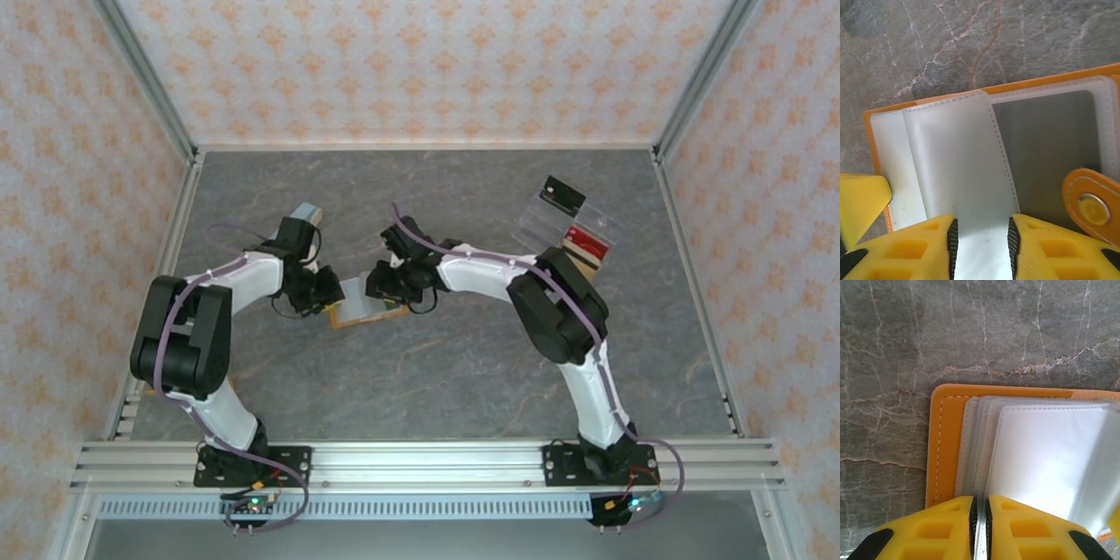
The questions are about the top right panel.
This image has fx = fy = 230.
Give the two-axis move, ignoring depth, that centers the gripper on the dark grey pocket located at column 1047, row 151. Answer in cm.
Answer:
Right 2.2 cm, up 3.3 cm
What is the two-direction offset between the gripper axis and the snap strap located at column 1109, row 211? Answer in cm.
Answer:
Right 3.5 cm, up 2.7 cm
